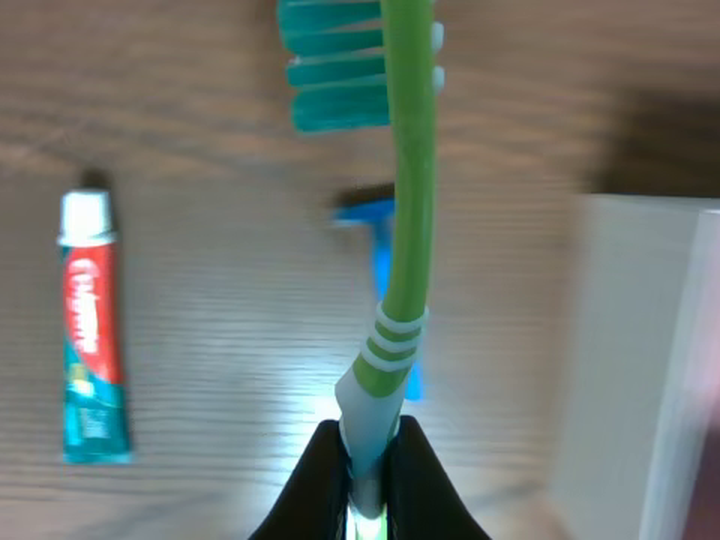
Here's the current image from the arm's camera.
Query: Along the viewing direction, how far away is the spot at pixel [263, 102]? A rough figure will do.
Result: 24 centimeters.
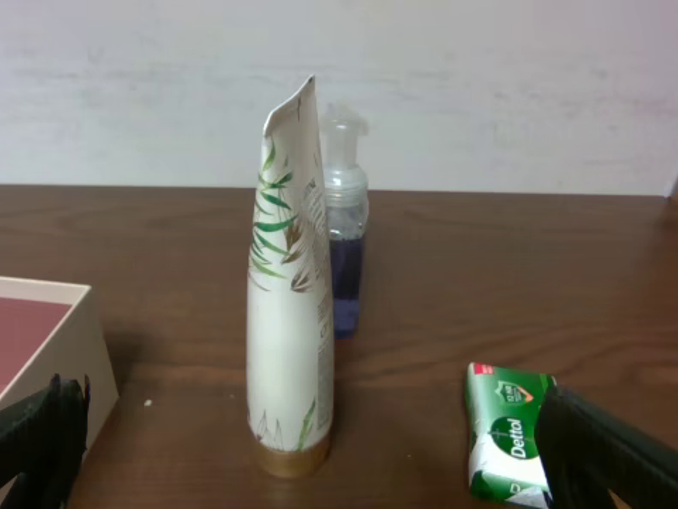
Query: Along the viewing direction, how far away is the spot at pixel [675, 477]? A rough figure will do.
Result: 6 centimeters.
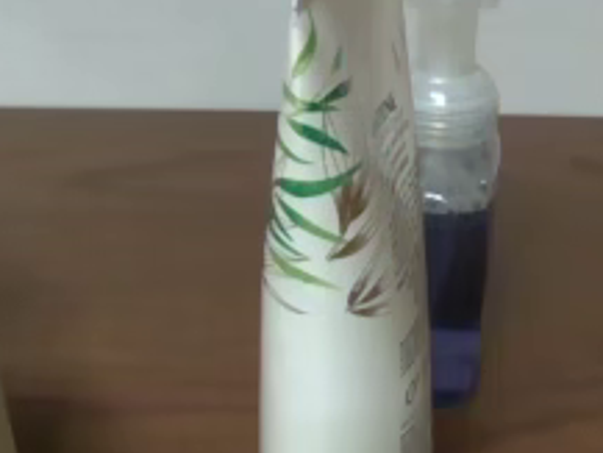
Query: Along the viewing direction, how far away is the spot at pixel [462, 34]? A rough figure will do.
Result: 33 centimeters.
